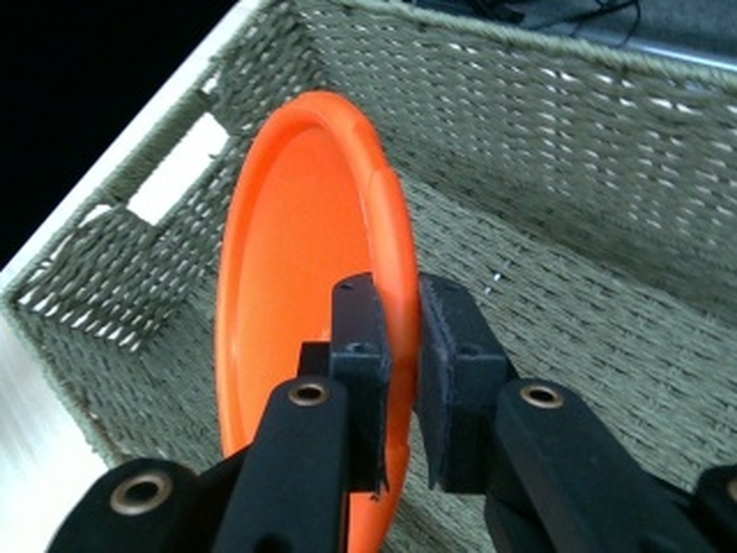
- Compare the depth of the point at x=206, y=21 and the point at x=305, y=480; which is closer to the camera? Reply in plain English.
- That's the point at x=305, y=480.
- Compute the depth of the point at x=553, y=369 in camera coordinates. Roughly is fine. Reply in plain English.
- It's roughly 271 millimeters from the lens.
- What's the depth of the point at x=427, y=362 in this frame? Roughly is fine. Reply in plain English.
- Approximately 88 millimeters.
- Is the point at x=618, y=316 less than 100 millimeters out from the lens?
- No.
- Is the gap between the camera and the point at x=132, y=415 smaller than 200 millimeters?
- No.
